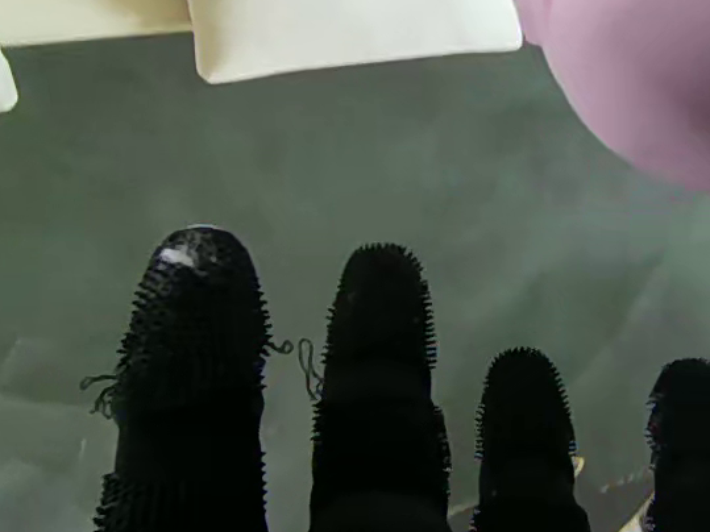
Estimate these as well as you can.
Q1. Estimate how far from the lens the surface at <515, 256> is.
A1. 733 millimetres

Q2. Can you tell how far the surface at <298, 106> is from the camera?
A2. 623 millimetres

Q3. The surface at <181, 24> is less than 1000 millimetres from camera, true?
A3. yep

Q4. What's the spatial distance between the surface at <17, 91> and the surface at <574, 149>?
A4. 496 millimetres

Q5. Which lies at the greater depth: the surface at <477, 328> or the surface at <17, 91>?
A5. the surface at <477, 328>

Q6. Work out how far the surface at <294, 464> is from the camera's viewpoint.
A6. 666 millimetres

Q7. What's the range from the camera to the surface at <574, 149>?
A7. 741 millimetres

